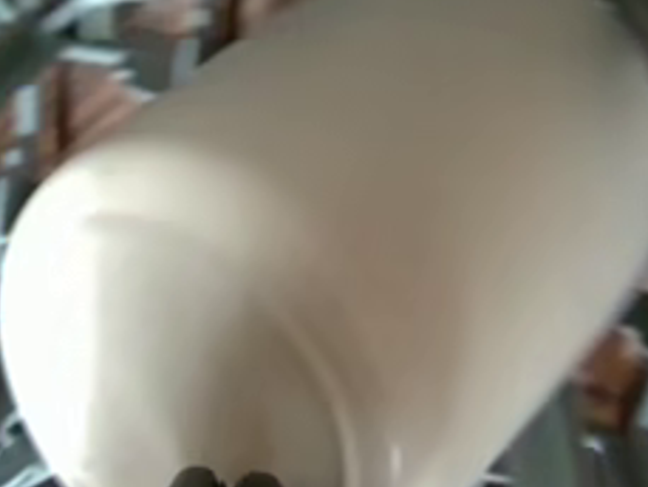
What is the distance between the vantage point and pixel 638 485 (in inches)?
8.41

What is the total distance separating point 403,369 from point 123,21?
0.114 metres

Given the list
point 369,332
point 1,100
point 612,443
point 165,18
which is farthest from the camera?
point 612,443

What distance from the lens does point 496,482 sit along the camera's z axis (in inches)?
9.55

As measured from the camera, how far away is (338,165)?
10.3cm

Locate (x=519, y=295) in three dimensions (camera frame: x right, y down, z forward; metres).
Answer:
(0.023, 0.006, 0.116)

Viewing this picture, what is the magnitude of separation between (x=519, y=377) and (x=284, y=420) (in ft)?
0.119

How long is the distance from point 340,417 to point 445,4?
6.6 centimetres

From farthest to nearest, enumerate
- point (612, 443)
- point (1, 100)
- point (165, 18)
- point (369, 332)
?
point (612, 443) > point (165, 18) > point (1, 100) > point (369, 332)

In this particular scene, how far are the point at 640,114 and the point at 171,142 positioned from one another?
0.077 meters

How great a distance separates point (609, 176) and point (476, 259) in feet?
0.114

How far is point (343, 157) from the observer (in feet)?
0.341

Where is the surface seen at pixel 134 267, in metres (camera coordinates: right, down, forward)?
(-0.021, 0.003, 0.100)

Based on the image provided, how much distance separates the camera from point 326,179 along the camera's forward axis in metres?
0.101

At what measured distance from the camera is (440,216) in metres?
0.107

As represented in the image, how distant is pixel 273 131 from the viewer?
104 mm

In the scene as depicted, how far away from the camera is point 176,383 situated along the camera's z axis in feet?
0.323

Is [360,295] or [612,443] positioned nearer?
[360,295]

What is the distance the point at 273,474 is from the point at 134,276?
2.6 centimetres

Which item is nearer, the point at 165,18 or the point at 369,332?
the point at 369,332

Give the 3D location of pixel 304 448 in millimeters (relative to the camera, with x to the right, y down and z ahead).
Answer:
(-2, 21, 96)

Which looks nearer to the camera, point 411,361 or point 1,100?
point 411,361

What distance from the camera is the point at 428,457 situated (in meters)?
0.103
